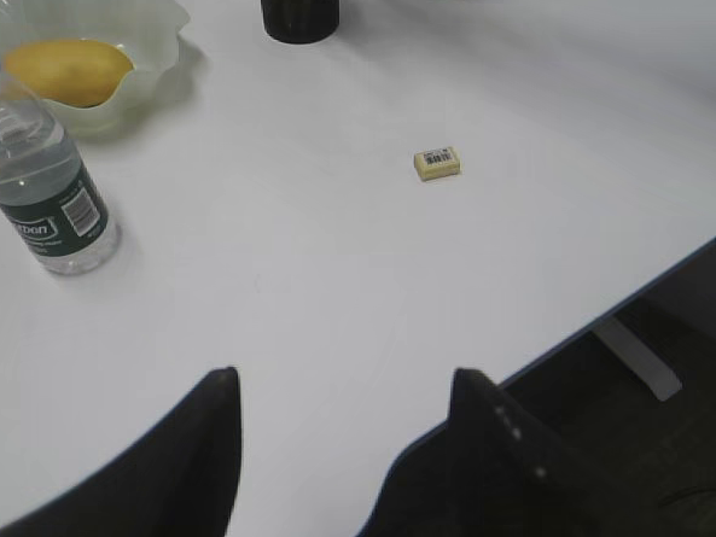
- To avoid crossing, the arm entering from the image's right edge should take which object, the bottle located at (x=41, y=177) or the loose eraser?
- The loose eraser.
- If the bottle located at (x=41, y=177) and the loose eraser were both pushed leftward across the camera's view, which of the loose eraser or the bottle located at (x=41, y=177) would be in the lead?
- The bottle.
